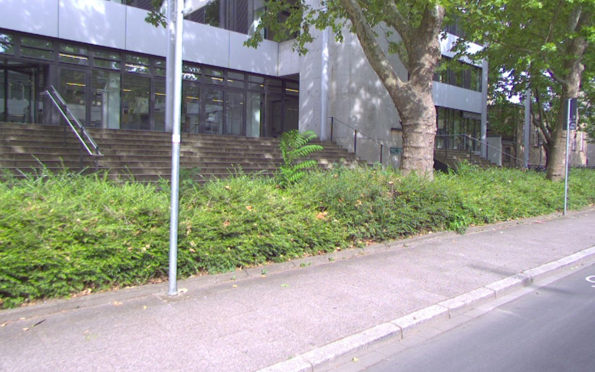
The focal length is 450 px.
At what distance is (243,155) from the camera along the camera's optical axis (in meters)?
14.6

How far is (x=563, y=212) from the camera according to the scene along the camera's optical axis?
13227mm

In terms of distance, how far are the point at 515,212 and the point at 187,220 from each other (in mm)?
8941

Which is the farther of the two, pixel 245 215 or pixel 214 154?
pixel 214 154

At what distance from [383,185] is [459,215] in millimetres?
2263

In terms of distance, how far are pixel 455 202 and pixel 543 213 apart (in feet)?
16.0

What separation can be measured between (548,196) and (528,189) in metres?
0.56

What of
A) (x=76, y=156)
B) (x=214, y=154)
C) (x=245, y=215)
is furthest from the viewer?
(x=214, y=154)

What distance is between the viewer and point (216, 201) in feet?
20.3

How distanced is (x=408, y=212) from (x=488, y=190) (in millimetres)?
4792

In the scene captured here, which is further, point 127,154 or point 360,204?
point 127,154

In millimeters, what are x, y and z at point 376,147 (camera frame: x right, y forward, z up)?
(3506, 20496, 1664)

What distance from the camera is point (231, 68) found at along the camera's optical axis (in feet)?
68.4

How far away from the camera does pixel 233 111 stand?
25.4 meters

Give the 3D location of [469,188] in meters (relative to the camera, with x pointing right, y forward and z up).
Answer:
(3.87, 10.57, -0.04)

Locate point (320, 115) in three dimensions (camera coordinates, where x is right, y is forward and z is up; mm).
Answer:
(1036, 20615, 3124)

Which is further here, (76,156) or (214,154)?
(214,154)

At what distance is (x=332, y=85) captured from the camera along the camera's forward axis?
20.1 metres

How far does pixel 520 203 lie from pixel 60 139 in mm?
11813

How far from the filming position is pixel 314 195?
23.3 feet

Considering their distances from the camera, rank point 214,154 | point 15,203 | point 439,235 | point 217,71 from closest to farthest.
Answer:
point 15,203, point 439,235, point 214,154, point 217,71

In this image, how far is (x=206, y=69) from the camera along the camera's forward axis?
2449cm

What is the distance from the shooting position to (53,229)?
167 inches
